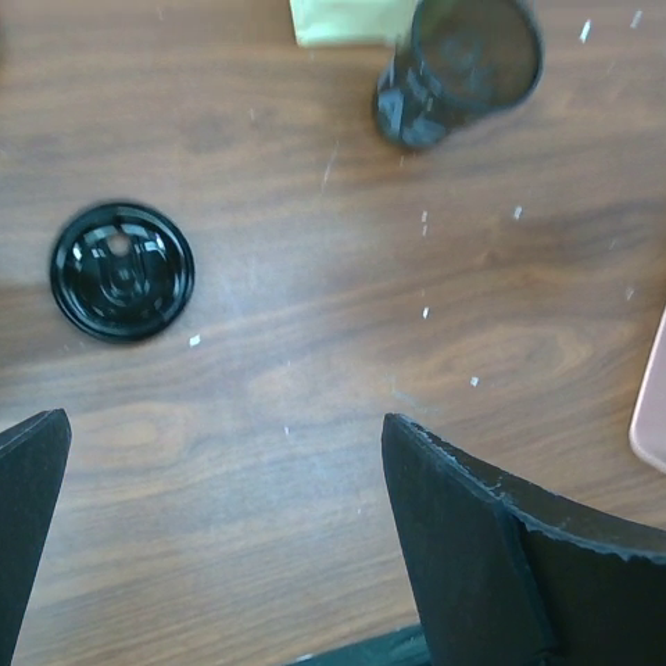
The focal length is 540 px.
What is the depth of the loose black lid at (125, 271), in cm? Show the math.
Actual size ≈ 8.8 cm
Edge pixels: (49, 271), (193, 271)
Size in the image = 193 - 49 = 144 px
Distance = focal length · actual size / size in the image = 540 · 8.8 / 144 = 33.0 cm
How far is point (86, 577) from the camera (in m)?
0.342
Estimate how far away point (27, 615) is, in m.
0.334
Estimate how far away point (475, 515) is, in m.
0.091
